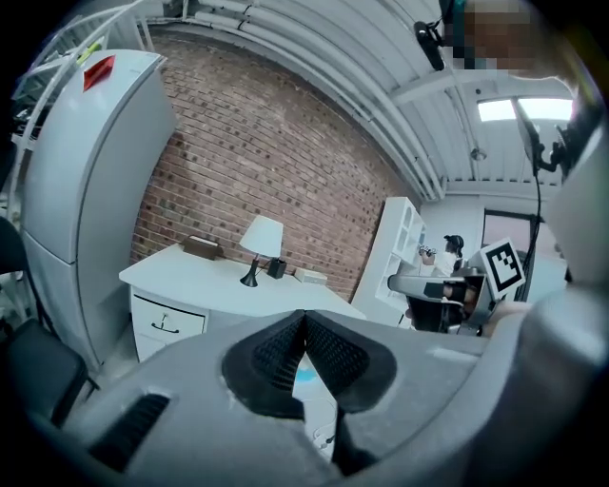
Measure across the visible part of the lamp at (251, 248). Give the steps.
Physical span ≈ 15.9 cm
Endpoints: (239, 242), (269, 257)
Span in the image = √((269 - 239)² + (257 - 242)²) = 34 px
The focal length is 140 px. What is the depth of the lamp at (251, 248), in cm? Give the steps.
Distance = focal length × physical span / span in the image = 140 × 15.9 / 34 = 65.5 cm
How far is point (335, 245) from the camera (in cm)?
140.4
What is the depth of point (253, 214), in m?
1.00
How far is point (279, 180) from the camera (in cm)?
104.2
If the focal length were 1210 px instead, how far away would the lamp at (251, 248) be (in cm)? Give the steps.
Distance = focal length × physical span / span in the image = 1210 × 15.9 / 34 = 565.9 cm
